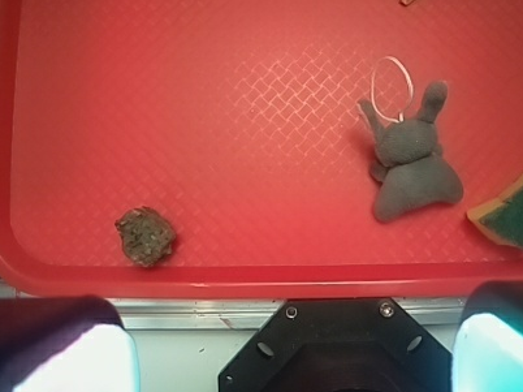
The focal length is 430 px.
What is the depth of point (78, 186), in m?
0.288
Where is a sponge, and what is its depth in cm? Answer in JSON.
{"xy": [521, 210], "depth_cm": 25.0}
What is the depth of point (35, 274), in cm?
27.7
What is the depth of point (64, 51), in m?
0.298
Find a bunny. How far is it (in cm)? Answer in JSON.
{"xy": [409, 158], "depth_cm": 24.5}
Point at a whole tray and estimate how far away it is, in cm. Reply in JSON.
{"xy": [82, 5], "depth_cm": 30.1}
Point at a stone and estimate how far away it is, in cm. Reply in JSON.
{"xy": [146, 233], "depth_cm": 26.1}
